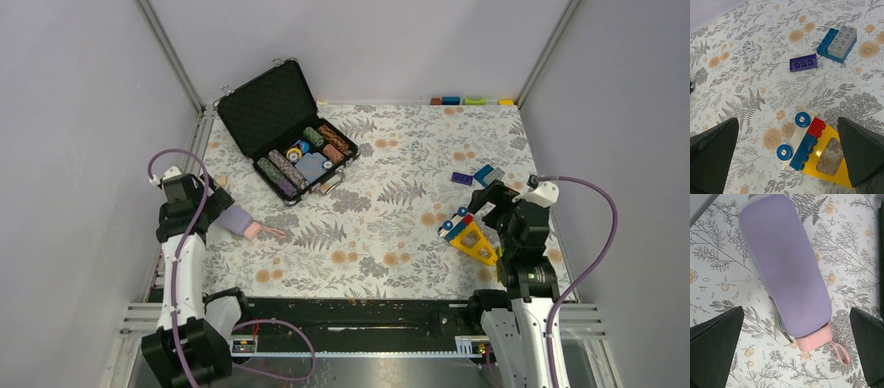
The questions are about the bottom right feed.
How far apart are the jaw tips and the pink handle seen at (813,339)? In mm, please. around 113 mm
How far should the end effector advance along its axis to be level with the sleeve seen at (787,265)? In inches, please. around 3.1 in
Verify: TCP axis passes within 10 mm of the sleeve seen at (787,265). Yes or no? no
